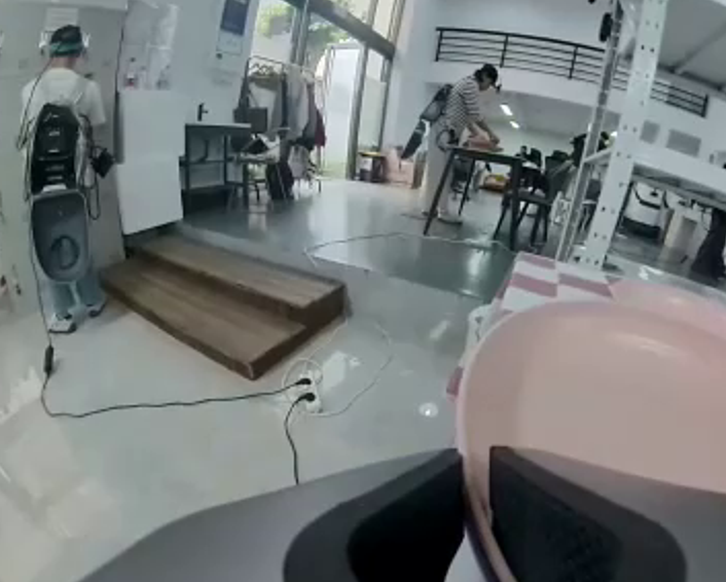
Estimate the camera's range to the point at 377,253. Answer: 6.4 feet from the camera.
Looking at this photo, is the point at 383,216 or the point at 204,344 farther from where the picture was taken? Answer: It's the point at 383,216.
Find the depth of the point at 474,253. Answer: 6.8 feet, roughly.
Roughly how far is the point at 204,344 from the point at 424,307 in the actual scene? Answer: Roughly 3.4 feet in a straight line.
